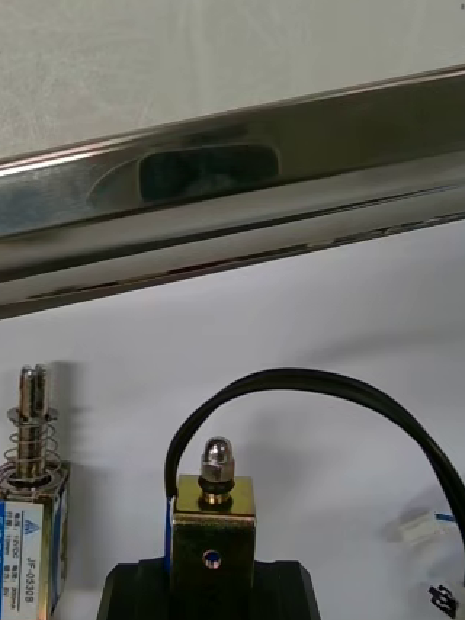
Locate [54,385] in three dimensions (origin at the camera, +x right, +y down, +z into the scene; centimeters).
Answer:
(-3.7, 1.6, 11.8)

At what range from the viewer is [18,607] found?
0.362 feet

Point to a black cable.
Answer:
[358,386]

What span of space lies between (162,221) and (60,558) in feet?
0.249

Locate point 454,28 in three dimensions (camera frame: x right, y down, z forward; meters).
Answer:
(0.044, -0.056, 0.114)

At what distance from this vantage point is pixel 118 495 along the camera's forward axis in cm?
12.2

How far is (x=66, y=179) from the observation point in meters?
0.085

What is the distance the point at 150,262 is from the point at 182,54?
0.042 meters

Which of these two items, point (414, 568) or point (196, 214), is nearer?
point (196, 214)

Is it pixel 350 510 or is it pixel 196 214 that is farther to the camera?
pixel 350 510

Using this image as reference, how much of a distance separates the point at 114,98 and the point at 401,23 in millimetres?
59

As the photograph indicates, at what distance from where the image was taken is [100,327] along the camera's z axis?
0.117 m

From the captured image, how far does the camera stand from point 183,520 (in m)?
0.092

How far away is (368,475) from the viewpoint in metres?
0.124

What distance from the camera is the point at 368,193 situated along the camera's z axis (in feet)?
0.321

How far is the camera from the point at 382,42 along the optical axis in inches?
4.48

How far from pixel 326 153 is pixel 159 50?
1.87 inches
